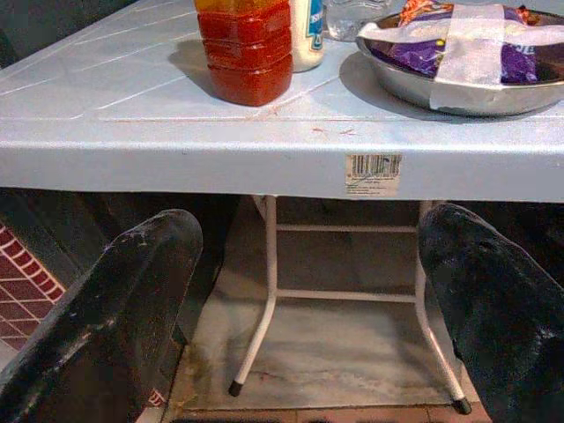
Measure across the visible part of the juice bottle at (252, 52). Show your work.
Physical span ≈ 6.0 cm
Edge pixels: (206, 52), (290, 52)
Apparent span = 290 - 206 = 84 px
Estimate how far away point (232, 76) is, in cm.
25.2
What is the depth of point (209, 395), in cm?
80.8
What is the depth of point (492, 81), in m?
0.207
